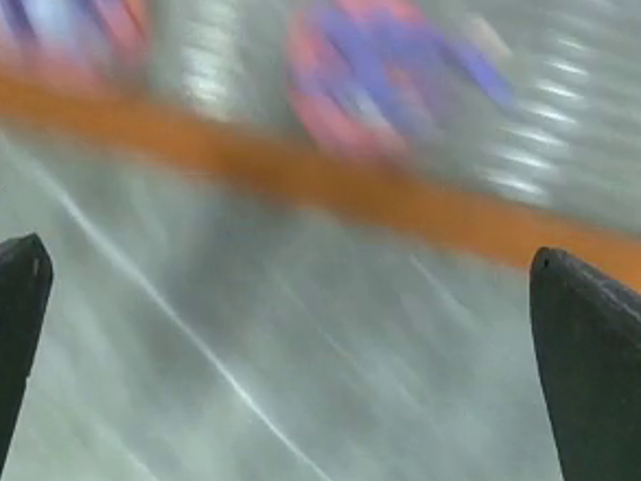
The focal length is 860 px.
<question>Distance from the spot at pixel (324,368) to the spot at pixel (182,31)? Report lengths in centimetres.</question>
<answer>13.2 centimetres</answer>
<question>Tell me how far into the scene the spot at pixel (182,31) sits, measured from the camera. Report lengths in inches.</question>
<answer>12.3 inches</answer>
